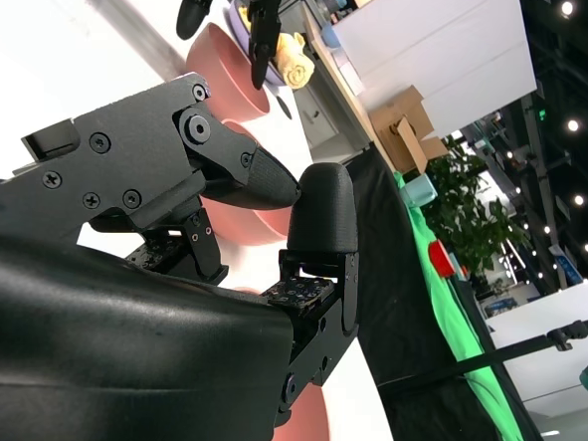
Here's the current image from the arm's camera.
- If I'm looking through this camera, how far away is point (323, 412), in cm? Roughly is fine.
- 28cm
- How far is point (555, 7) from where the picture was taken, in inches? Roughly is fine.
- 125in
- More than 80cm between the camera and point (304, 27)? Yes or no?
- Yes
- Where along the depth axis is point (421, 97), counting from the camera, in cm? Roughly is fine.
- 220cm
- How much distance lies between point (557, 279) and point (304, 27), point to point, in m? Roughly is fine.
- 3.91m
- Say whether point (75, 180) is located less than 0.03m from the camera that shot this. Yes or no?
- No
